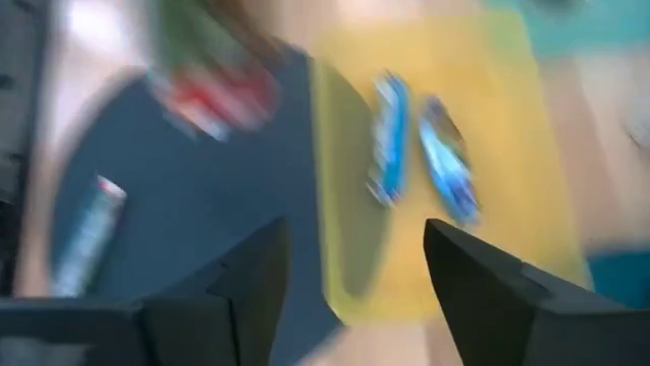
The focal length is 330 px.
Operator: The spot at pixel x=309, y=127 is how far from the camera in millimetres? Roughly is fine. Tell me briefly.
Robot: Depth: 355 mm.
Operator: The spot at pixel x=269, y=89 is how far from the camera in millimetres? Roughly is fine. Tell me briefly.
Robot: Depth: 373 mm.
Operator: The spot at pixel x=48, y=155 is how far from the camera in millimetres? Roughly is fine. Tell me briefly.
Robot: Depth: 395 mm.
